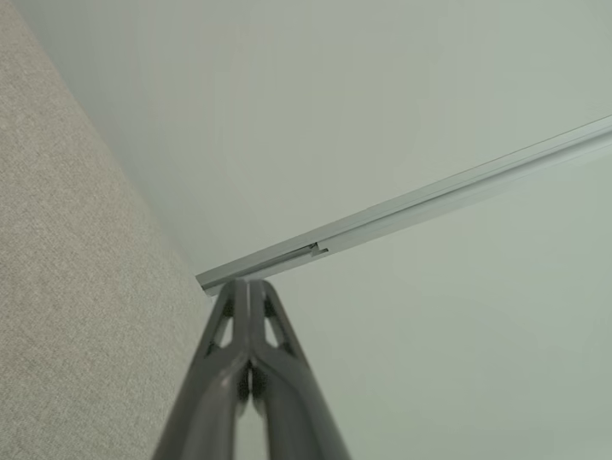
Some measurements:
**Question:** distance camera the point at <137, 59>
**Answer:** 63.1 cm.

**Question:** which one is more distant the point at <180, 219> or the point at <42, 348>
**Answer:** The point at <180, 219>.

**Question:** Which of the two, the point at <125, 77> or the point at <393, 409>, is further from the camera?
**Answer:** The point at <393, 409>.

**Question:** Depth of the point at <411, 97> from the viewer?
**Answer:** 71.4 cm.

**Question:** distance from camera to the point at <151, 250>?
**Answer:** 39.2 cm.

